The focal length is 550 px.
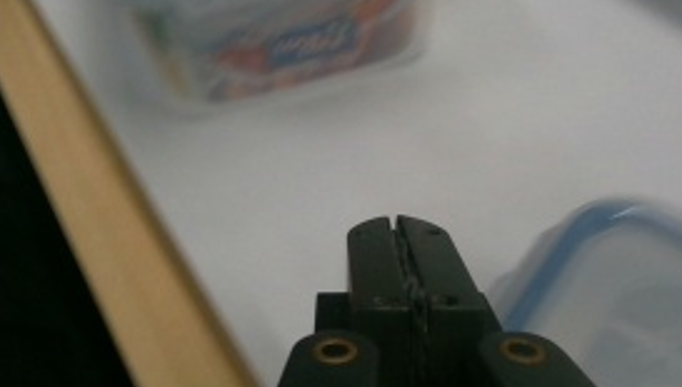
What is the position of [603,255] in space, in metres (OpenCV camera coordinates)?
(0.088, 0.021, 0.179)

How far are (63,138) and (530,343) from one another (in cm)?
22.6

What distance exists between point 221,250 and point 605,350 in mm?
128

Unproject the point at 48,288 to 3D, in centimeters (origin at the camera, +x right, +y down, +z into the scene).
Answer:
(-14.0, 4.6, 25.9)

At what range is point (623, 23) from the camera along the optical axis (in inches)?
9.68

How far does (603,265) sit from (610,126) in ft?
0.208

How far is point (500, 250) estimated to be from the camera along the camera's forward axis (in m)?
0.182

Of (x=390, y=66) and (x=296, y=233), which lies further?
(x=390, y=66)

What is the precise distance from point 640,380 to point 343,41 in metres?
0.154

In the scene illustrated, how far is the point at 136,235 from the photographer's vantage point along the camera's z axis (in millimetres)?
210

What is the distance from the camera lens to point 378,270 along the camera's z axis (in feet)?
0.303

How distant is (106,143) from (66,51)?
5.0 cm

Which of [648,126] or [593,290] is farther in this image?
[648,126]

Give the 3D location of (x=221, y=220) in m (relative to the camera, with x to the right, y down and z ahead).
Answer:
(-0.043, 0.010, 0.194)

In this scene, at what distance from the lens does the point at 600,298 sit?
171mm

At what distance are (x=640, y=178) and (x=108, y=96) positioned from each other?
0.698ft

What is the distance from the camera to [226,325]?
6.78 inches

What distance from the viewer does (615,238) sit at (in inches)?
7.20

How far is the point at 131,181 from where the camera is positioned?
22.4 centimetres

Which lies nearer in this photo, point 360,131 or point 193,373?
point 193,373

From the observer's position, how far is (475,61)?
235mm
